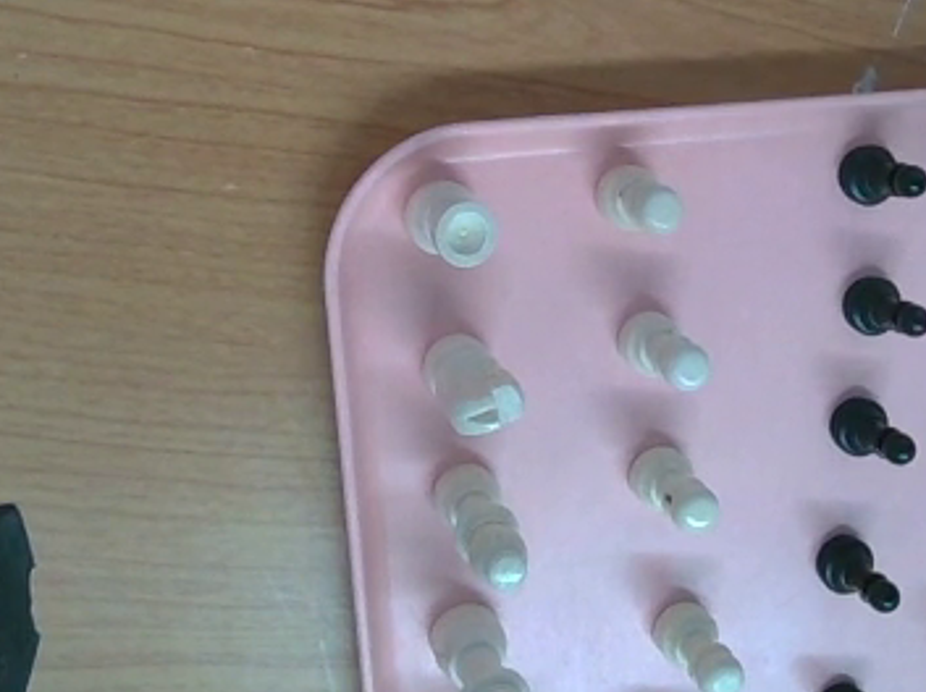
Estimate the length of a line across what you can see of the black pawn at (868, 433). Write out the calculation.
Real size ≈ 2.1 cm
Edges: (840, 405), (899, 464)
Size in pixels = √((899 - 840)² + (464 - 405)²) = 83 px
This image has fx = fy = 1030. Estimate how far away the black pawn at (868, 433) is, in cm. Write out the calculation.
Distance = focal length · real size / size in pixels = 1030 · 2.1 / 83 = 26.1 cm
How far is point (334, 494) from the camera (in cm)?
24.7
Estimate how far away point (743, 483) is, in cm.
27.0
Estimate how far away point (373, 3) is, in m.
0.24
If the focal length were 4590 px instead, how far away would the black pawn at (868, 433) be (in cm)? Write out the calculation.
Distance = focal length · real size / size in pixels = 4590 · 2.1 / 83 = 116.1 cm
